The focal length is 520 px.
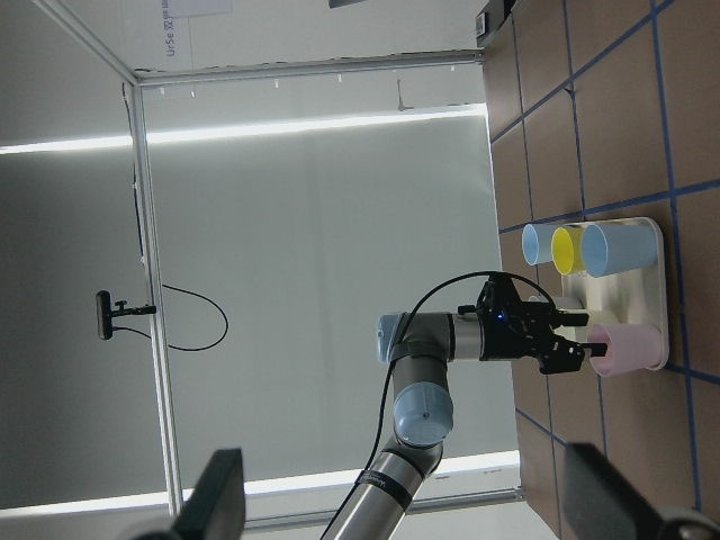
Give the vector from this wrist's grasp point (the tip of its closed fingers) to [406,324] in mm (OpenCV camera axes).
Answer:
(50, 19, 571)

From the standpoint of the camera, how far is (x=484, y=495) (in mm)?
1460

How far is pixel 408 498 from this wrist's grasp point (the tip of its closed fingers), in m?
0.61

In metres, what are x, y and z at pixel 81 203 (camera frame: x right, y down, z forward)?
(-1.209, -0.289, 2.252)

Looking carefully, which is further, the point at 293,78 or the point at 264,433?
the point at 264,433

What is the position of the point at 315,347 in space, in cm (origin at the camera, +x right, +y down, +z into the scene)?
(-17.6, 29.0, 196.8)

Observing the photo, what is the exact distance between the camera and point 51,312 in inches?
87.66

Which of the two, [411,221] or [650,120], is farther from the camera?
[411,221]

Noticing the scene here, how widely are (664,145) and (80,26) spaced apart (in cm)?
108.4

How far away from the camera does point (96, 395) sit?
222.6 cm

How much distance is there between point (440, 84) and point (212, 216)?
1010 millimetres

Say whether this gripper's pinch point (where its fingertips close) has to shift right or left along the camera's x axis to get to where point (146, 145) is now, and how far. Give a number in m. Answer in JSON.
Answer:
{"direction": "left", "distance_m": 0.589}

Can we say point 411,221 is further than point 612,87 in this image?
Yes

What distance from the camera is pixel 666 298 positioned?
0.72m

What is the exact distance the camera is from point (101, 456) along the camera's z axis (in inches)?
87.44

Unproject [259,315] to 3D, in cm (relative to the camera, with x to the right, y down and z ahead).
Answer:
(-38.7, 17.1, 196.9)

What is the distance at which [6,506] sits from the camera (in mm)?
2215

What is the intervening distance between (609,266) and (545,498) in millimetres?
795

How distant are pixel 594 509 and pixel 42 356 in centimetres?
254.4

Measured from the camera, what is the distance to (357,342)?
197.2 cm

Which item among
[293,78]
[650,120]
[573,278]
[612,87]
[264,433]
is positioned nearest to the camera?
[650,120]

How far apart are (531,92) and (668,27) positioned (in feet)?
1.47

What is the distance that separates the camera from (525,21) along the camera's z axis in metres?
1.09

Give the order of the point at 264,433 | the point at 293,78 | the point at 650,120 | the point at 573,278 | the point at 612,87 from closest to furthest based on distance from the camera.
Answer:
the point at 650,120 < the point at 612,87 < the point at 573,278 < the point at 293,78 < the point at 264,433

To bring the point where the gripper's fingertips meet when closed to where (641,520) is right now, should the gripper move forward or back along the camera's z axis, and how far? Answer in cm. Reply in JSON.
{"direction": "back", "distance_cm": 5.1}

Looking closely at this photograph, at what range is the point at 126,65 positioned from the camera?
1325 mm

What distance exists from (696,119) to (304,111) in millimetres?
1558
